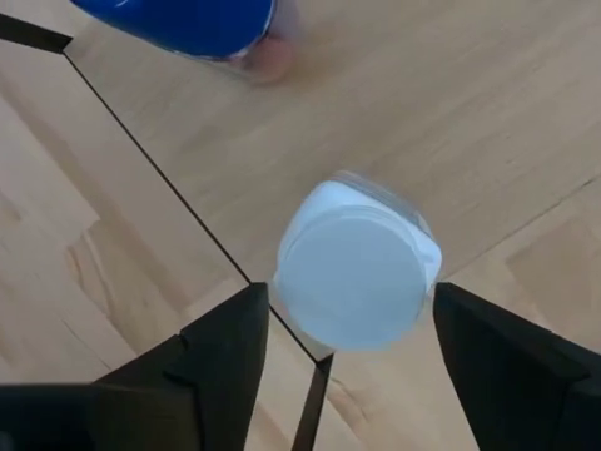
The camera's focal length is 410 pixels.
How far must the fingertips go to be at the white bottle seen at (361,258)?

11 mm.

